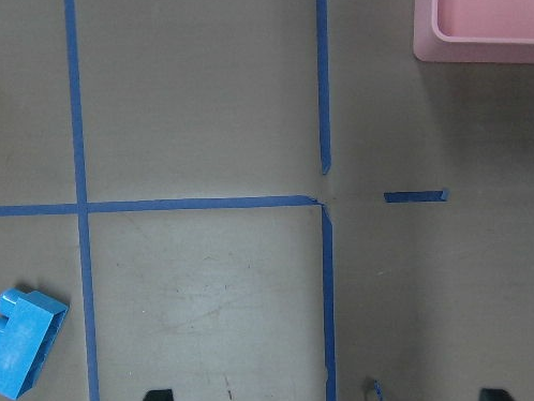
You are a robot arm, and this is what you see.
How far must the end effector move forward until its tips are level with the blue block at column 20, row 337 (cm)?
29.9 cm

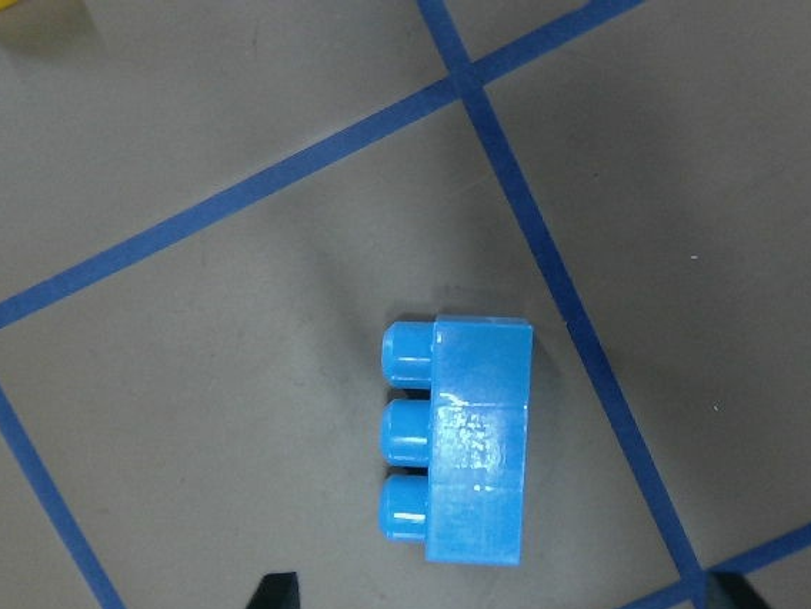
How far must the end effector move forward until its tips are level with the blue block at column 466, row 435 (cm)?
9.4 cm

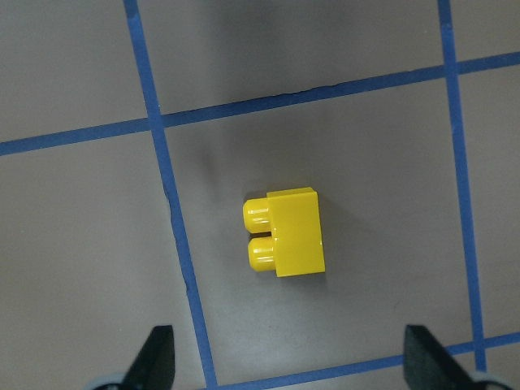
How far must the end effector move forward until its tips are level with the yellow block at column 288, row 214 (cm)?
12.5 cm

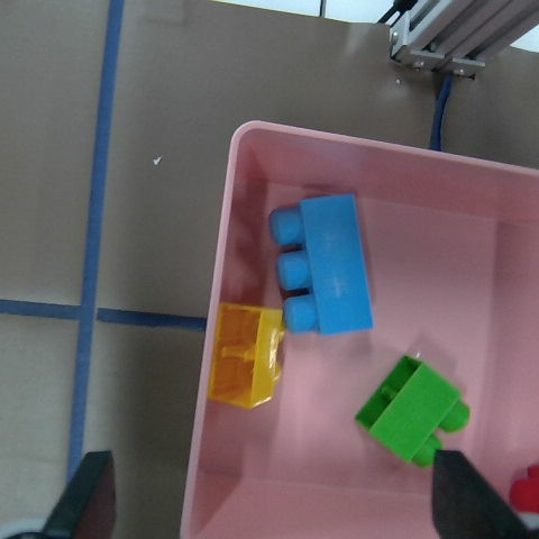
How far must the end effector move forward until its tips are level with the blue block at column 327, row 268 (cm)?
19.7 cm

